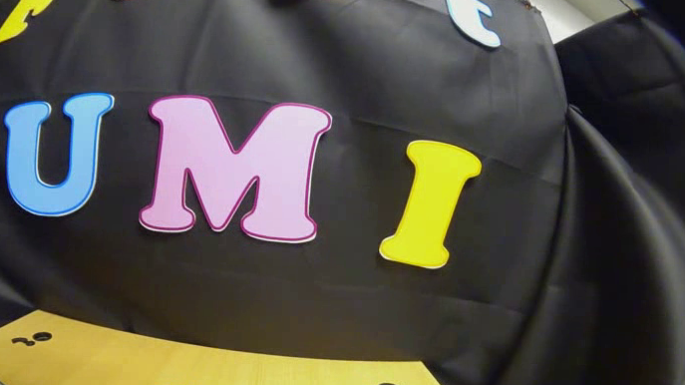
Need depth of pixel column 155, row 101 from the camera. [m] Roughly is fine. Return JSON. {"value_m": 0.55}
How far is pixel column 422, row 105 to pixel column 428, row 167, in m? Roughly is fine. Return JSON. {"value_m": 0.16}
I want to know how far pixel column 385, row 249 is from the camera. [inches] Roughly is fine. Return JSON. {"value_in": 26}
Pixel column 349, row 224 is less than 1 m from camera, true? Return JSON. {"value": true}
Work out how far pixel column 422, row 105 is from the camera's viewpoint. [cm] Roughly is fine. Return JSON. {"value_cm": 67}
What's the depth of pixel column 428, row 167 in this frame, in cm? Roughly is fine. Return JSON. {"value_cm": 67}
